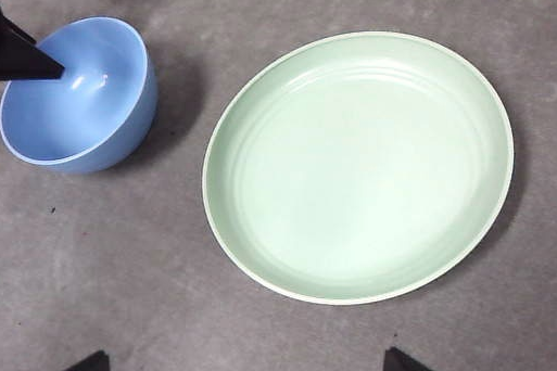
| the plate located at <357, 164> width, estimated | 0.20 metres |
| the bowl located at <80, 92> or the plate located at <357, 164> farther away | the bowl |
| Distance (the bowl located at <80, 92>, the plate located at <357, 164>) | 0.26 metres |
